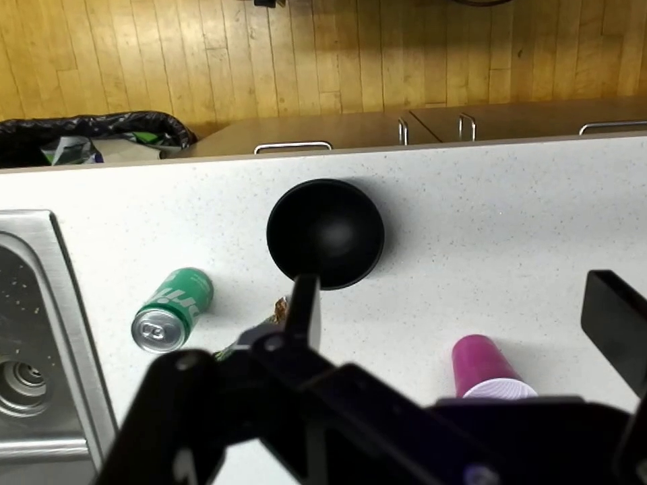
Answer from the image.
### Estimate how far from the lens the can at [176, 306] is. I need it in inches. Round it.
21 inches

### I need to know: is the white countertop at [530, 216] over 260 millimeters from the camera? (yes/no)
yes

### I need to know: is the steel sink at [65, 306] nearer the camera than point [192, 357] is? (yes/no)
no

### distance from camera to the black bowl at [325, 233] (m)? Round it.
0.57 meters

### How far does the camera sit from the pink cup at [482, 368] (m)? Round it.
0.55 meters

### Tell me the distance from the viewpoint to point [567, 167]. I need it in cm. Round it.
53 centimeters

